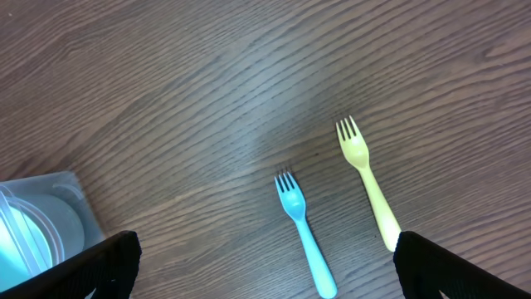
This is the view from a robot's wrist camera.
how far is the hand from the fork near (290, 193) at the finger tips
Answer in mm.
I estimate 203 mm.
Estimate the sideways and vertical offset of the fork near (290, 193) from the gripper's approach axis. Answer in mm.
Move 29 mm right and 96 mm down.
